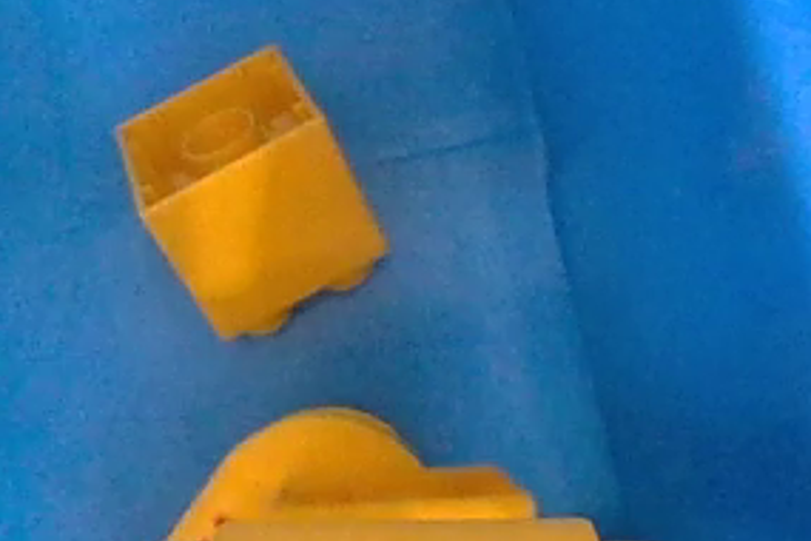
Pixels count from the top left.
Q: Is the yellow-orange lego at (254, 209) too wide to fit in a gripper that opens to 0.5 inches? Reply YES or NO.
A: YES.
Q: To get the yellow-orange lego at (254, 209) to the horizontal middle of the wrist-camera image, which way does it need to be moved sideways?
A: Right.
